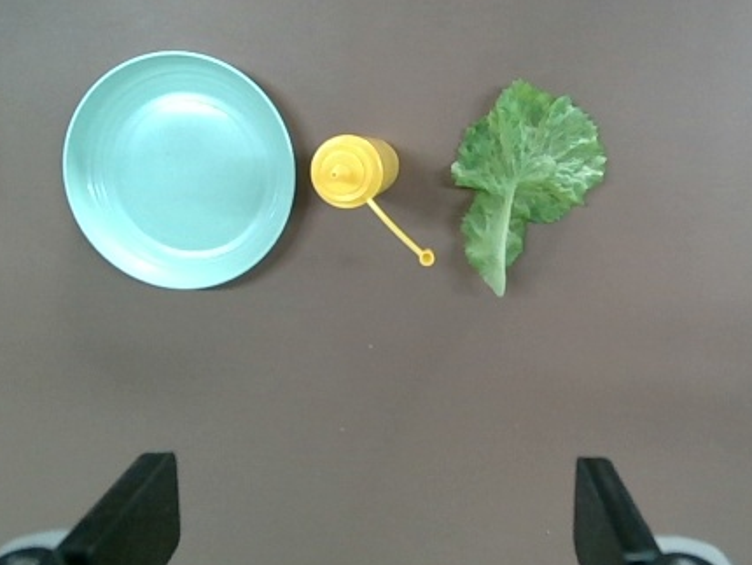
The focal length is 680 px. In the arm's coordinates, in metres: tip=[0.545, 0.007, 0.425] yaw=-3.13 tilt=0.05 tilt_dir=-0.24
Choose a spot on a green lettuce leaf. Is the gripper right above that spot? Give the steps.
Green lettuce leaf: at (534, 154)
Going straight down, the gripper lands at: (432, 254)
Offset right in the picture ~ 0.083 m
Offset up in the picture ~ 0.077 m
Picture right, in the arm's axes = (cos(yaw), sin(yaw)) = (cos(-3.13), sin(-3.13)) = (-1.000, -0.012)
Picture up, in the arm's axes = (-sin(yaw), cos(yaw)) = (0.012, -1.000)
Move = offset right * picture right + offset up * picture up = 0.083 * (-1.000, -0.012) + 0.077 * (0.012, -1.000) = (-0.082, -0.078) m
Target = tip + move = (0.545, 0.007) + (-0.082, -0.078) = (0.463, -0.071) m
Distance to move = sqrt((-0.082)**2 + (-0.078)**2) = 0.113 m
Lined up (within 0.02 m)? 0.113 >= 0.02, so no
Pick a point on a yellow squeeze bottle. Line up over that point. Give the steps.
Yellow squeeze bottle: at (355, 170)
Going straight down, the gripper lands at: (432, 254)
Offset right in the picture ~ -0.045 m
Offset up in the picture ~ 0.069 m
Picture right, in the arm's axes = (cos(yaw), sin(yaw)) = (cos(-3.13), sin(-3.13)) = (-1.000, -0.012)
Picture up, in the arm's axes = (-sin(yaw), cos(yaw)) = (0.012, -1.000)
Move = offset right * picture right + offset up * picture up = -0.045 * (-1.000, -0.012) + 0.069 * (0.012, -1.000) = (0.046, -0.068) m
Target = tip + move = (0.545, 0.007) + (0.046, -0.068) = (0.591, -0.061) m
Distance to move = sqrt(0.046**2 + (-0.068)**2) = 0.082 m
Lined up before moving (within 0.02 m)? 0.082 >= 0.02, so no
